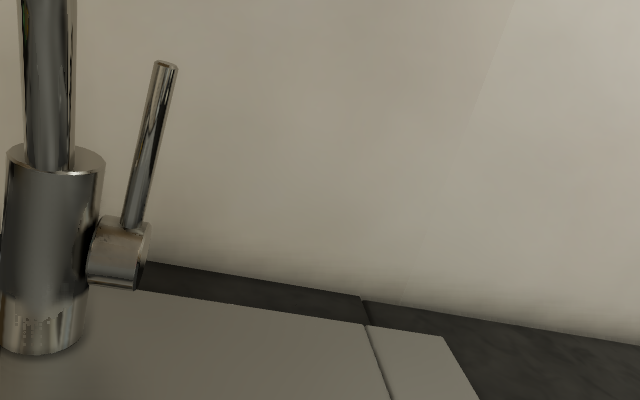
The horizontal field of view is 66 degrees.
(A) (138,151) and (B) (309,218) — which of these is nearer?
(A) (138,151)

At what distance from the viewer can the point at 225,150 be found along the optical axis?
15.04 inches

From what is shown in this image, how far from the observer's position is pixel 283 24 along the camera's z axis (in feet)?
1.161

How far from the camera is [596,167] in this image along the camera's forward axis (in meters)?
0.434

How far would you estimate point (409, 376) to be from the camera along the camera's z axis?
1.134ft

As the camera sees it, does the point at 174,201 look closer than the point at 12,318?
No

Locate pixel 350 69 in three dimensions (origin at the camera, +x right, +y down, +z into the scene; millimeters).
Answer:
(23, -99, 373)

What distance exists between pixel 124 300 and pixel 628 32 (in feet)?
1.428

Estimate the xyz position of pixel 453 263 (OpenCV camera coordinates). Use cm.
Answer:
(12.3, 5.8, 45.1)

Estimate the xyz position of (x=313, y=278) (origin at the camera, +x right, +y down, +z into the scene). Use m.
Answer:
(-0.006, 0.070, 0.436)

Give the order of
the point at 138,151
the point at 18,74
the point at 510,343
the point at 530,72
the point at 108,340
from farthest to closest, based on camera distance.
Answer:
the point at 510,343, the point at 530,72, the point at 18,74, the point at 108,340, the point at 138,151

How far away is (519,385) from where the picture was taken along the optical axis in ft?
1.269

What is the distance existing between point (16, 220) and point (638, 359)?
1.788 ft

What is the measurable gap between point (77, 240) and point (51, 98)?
0.079 meters

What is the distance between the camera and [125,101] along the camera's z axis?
35.8 centimetres

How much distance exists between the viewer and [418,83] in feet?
1.259

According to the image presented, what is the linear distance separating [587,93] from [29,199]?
0.410m

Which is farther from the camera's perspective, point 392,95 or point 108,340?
point 392,95

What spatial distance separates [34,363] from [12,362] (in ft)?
0.034

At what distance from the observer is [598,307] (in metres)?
0.495

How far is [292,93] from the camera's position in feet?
1.224

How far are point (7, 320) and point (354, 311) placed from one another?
0.255 meters

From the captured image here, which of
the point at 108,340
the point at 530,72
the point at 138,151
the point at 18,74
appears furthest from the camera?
the point at 530,72
